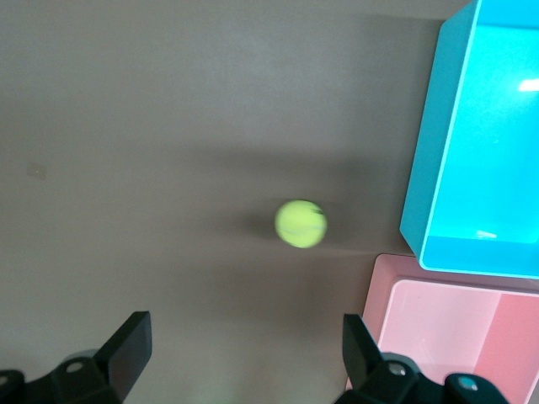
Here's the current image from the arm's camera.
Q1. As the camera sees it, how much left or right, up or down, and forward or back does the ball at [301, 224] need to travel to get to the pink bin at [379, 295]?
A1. 0.119 metres right, then 0.107 metres down, then 0.031 metres forward.

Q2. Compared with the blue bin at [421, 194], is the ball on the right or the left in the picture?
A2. Left.

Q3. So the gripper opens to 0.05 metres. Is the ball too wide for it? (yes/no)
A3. Yes.

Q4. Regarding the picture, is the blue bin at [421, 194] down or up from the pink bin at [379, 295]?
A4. Up.

